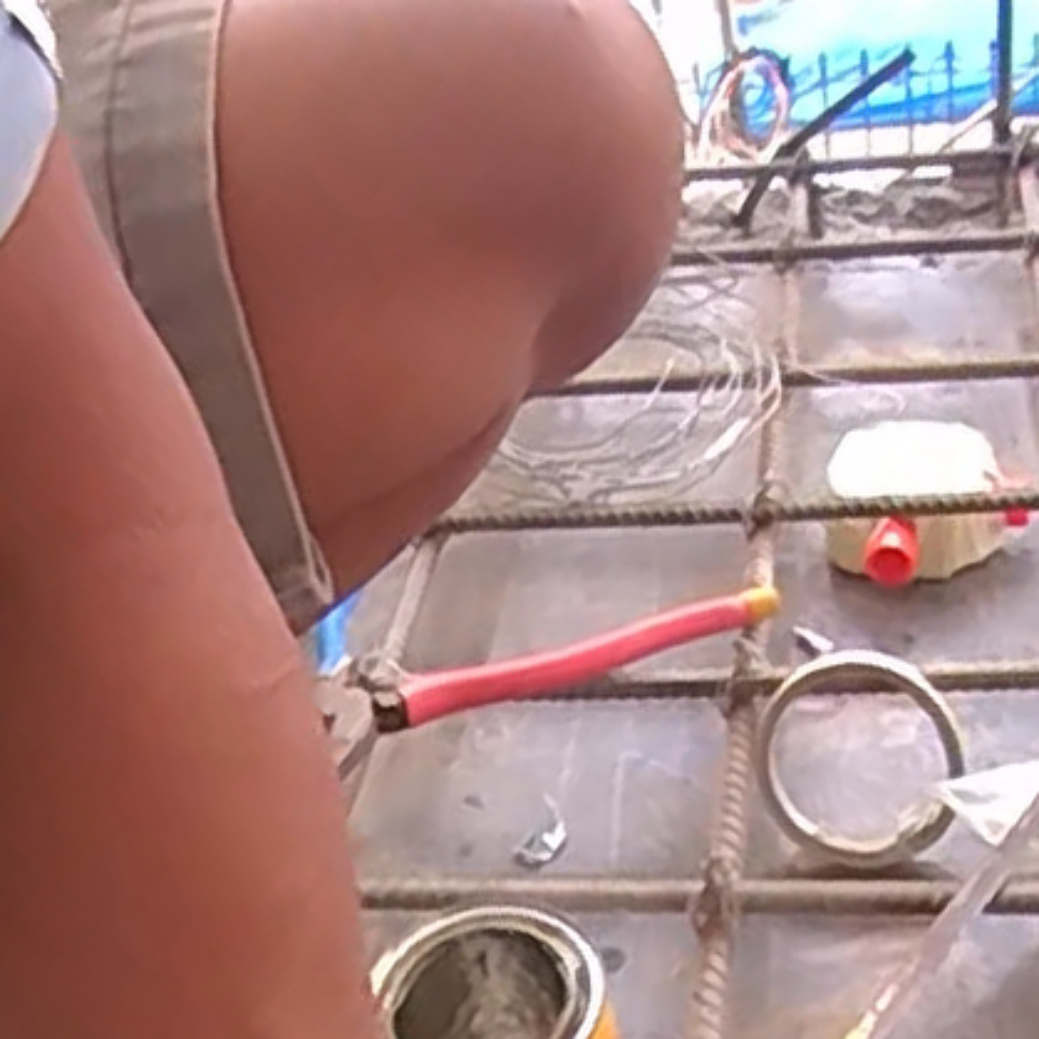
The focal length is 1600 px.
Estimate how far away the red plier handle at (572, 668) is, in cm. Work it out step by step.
Opposite edges: (371, 706), (773, 614)
Actual span ≈ 18.2 cm
Span in the image = sqrt((773 - 371)^2 + (706 - 614)^2) = 412 px
Depth = focal length * actual span / span in the image = 1600 * 18.2 / 412 = 70.7 cm
